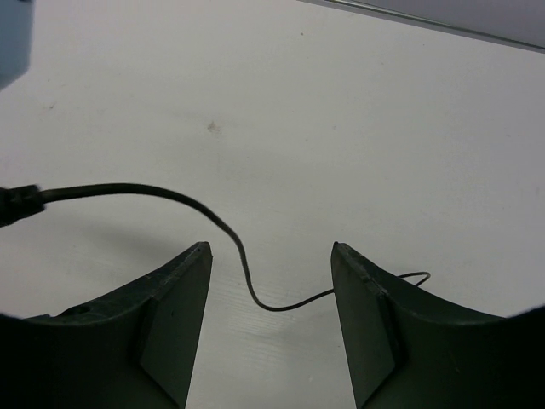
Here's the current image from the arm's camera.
(1) i need the depth for the surface at [331, 377]
Solution: ~0.280 metres.
(2) How big is the depth gap between the surface at [428, 181] and the surface at [24, 343]?
Solution: ~0.324 metres.
(3) Camera distance of the surface at [266, 33]?
Solution: ~0.460 metres.
(4) What distance separates the surface at [444, 47] from the camera?
Solution: ~0.464 metres.
(5) Could you work out the distance between the surface at [444, 47] and the surface at [428, 181]?
Solution: ~0.228 metres.
